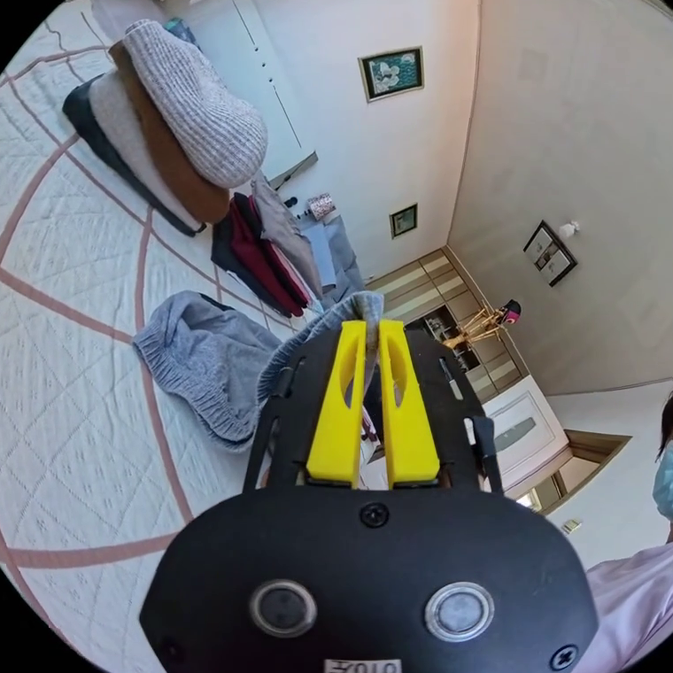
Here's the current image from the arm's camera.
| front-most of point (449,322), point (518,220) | Point (518,220). |
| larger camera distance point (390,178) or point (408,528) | Point (390,178). |
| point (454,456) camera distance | 0.06 m. |
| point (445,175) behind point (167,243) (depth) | 2.67 m. |
